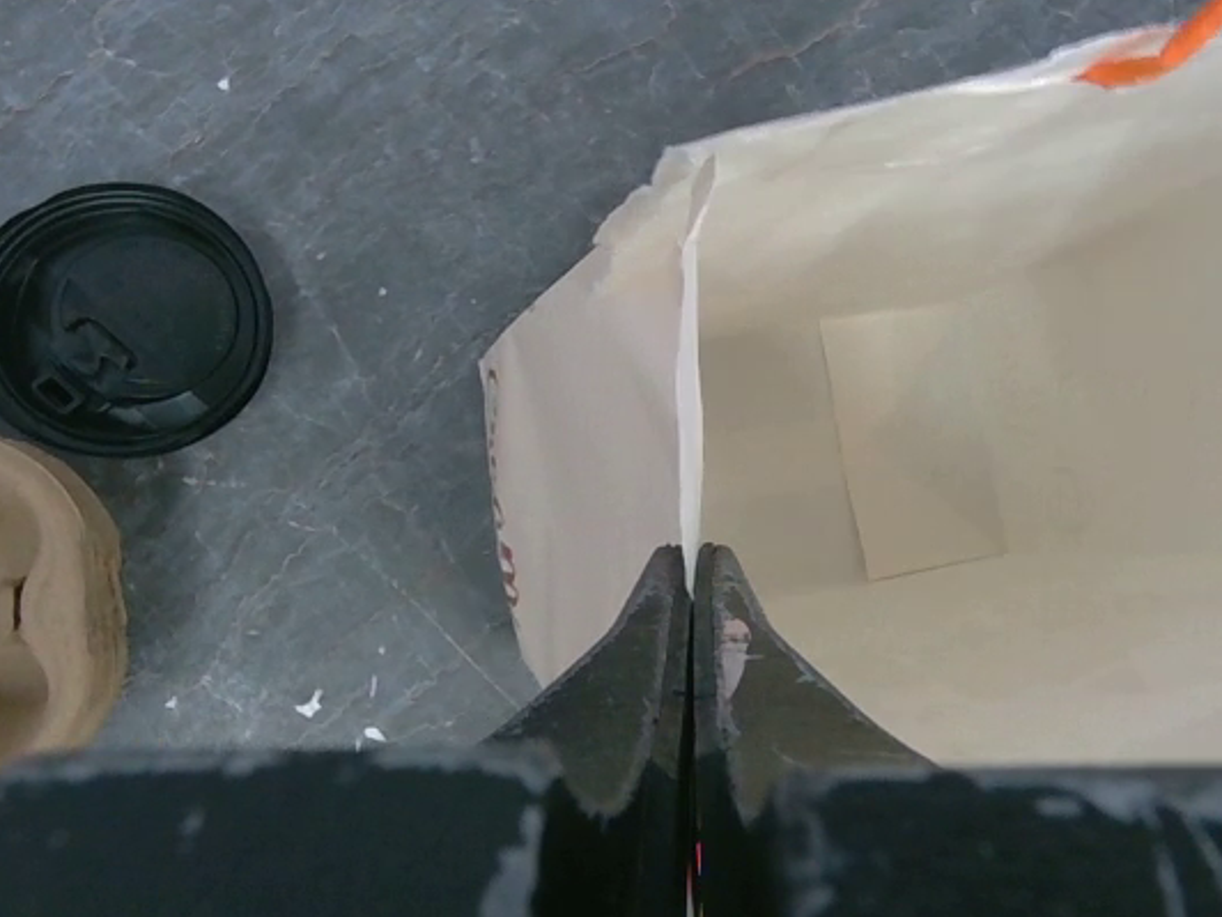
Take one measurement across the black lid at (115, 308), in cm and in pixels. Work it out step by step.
Actual size ≈ 9.3 cm
Edges: (115, 185), (115, 456)
Apparent size = 456 − 185 = 271 px
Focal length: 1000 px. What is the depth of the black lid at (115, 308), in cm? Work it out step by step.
Depth = focal length × actual size ÷ apparent size = 1000 × 9.3 ÷ 271 = 34.3 cm
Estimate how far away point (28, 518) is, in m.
0.290
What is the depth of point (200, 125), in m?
0.367
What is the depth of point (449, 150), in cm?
38.8
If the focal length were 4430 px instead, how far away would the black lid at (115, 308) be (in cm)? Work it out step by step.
Depth = focal length × actual size ÷ apparent size = 4430 × 9.3 ÷ 271 = 152.0 cm
